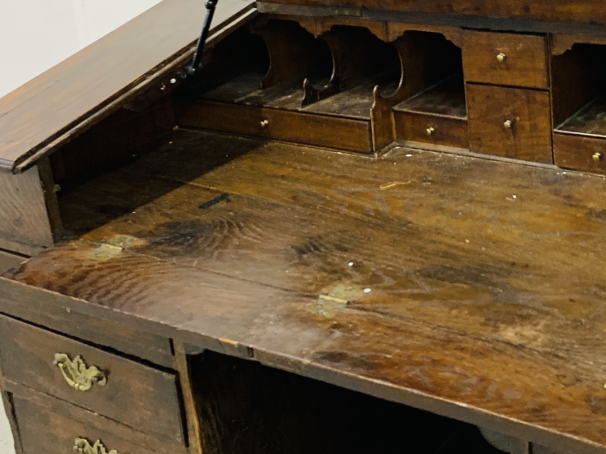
How long do you think the drawer front at column 280, row 125 is? Round it. Tell me briefly.
Around 0.3 m long.
What depth would a depth sensor at the camera report for the drawer front at column 280, row 125? Round it. Tell me briefly.
Looks like 1.9 m.
